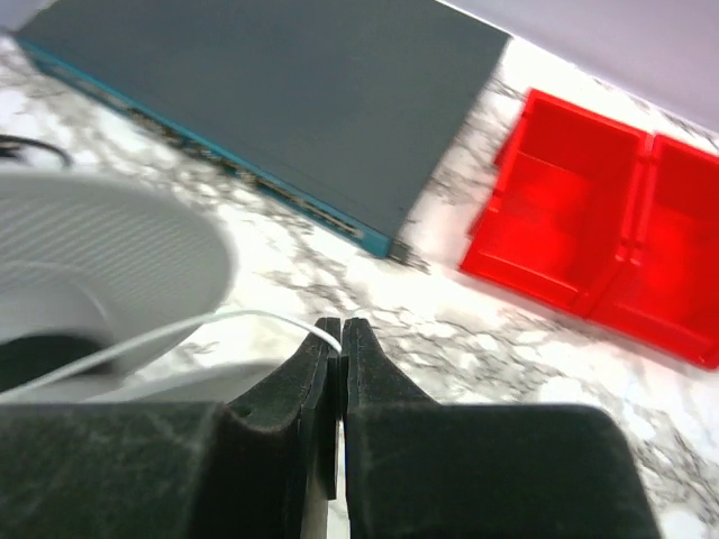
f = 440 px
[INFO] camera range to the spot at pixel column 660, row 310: 42.2cm.
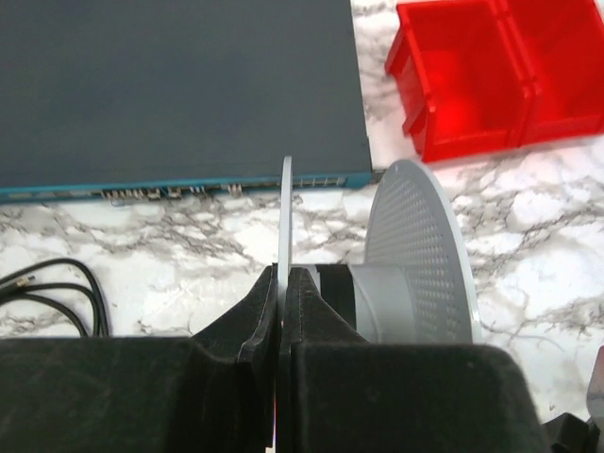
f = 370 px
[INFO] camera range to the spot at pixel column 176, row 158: 39.7cm.
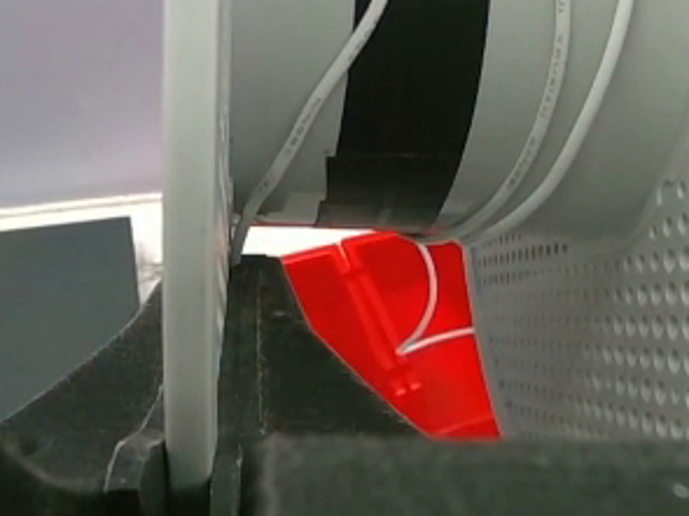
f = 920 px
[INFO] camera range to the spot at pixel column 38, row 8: 66.9cm.
